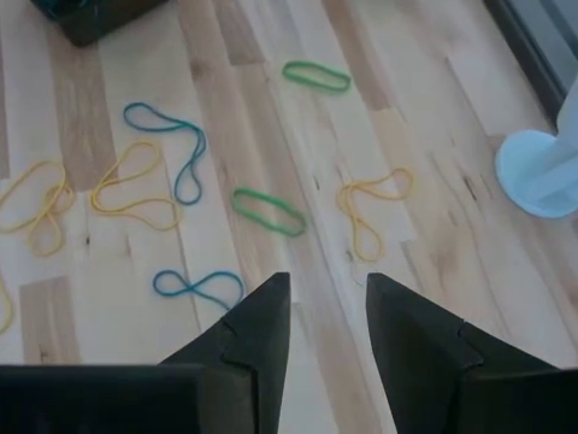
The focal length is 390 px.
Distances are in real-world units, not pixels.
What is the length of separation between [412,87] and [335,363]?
1.041 feet

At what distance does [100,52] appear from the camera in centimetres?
40.9

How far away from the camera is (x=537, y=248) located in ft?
1.308

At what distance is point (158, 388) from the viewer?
0.117 ft

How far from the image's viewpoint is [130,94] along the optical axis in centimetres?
39.6

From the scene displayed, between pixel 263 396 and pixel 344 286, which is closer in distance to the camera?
pixel 263 396

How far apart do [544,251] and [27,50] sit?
57.0cm

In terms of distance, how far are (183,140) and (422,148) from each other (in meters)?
0.251

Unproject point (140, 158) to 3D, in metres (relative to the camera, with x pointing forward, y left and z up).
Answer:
(0.373, 0.142, 0.055)

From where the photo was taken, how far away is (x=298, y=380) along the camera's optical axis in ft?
1.058

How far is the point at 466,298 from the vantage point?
36.9 cm

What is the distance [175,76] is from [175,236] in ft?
0.580

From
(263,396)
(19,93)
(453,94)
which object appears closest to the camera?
(263,396)

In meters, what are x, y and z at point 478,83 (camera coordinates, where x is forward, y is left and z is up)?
(0.468, -0.229, 0.161)

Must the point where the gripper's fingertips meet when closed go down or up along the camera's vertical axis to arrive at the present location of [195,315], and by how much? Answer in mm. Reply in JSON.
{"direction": "down", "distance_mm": 64}

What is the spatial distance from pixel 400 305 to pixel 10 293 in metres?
0.344

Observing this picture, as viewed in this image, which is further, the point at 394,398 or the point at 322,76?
the point at 322,76

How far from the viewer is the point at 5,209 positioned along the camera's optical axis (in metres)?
0.339

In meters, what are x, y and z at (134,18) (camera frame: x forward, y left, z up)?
(0.428, 0.169, 0.216)

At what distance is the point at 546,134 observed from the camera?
441 mm

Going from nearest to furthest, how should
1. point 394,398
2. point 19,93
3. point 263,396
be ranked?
point 263,396 → point 394,398 → point 19,93

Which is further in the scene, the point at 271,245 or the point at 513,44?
the point at 513,44

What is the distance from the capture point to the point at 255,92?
0.419m

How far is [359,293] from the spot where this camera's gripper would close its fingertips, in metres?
0.258

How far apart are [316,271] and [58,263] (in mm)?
221

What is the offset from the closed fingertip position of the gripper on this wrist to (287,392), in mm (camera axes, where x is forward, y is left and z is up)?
(210, 13, -124)

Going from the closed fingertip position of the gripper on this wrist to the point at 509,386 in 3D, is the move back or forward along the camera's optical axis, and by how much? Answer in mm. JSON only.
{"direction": "back", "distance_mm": 62}
